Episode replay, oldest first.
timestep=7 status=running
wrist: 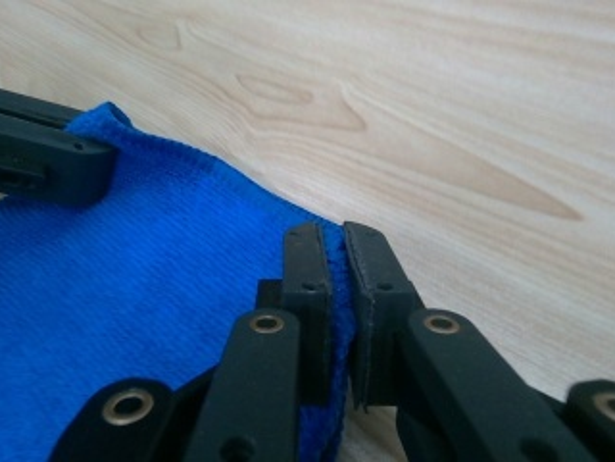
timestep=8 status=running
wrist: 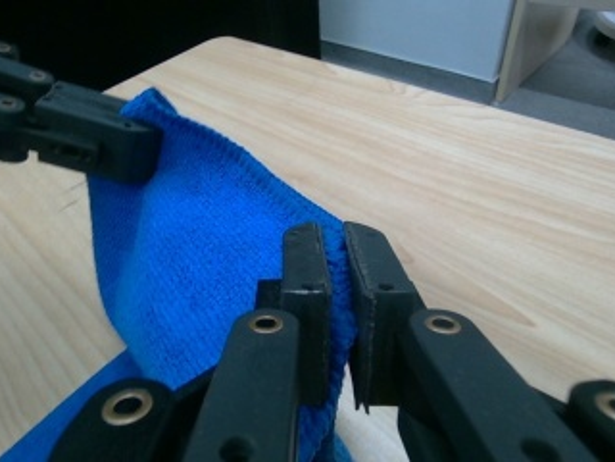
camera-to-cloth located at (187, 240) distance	0.128 metres.
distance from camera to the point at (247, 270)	0.114 metres.
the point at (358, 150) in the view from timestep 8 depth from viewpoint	0.342 metres.
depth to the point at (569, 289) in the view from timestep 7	0.112 metres.
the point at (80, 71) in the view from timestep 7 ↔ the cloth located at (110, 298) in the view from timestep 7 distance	0.135 metres.
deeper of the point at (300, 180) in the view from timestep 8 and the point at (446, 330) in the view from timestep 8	The point at (300, 180) in the view from timestep 8.
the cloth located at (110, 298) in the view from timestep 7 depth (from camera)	0.109 metres.
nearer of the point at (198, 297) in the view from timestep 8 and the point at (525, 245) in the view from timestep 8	The point at (198, 297) in the view from timestep 8.
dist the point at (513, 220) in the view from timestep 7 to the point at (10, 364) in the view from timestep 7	0.142 metres.
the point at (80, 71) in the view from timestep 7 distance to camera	0.191 metres.
